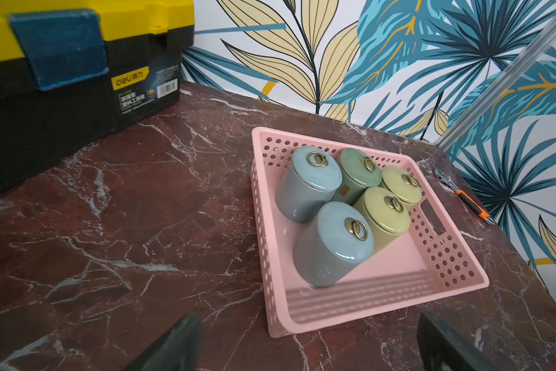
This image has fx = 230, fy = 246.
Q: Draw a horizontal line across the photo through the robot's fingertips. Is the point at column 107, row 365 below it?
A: Yes.
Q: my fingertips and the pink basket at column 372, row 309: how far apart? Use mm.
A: The gap from the gripper tips to the pink basket at column 372, row 309 is around 170mm.
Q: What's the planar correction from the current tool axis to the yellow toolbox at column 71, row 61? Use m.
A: In the gripper's own frame, pointing the fingers straight at the yellow toolbox at column 71, row 61 calls for a shift of 0.225m left and 0.095m up.
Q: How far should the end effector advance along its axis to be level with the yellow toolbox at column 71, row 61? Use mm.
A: Along the gripper's pointing direction, the yellow toolbox at column 71, row 61 lies ahead of the fingertips by 183mm.
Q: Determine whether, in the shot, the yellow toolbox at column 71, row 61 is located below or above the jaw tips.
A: In the shot, the yellow toolbox at column 71, row 61 is above the jaw tips.
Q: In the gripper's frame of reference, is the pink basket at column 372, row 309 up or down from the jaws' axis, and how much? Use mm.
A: The TCP, moving up or down in the tool frame to center on the pink basket at column 372, row 309, needs to go 121mm down.
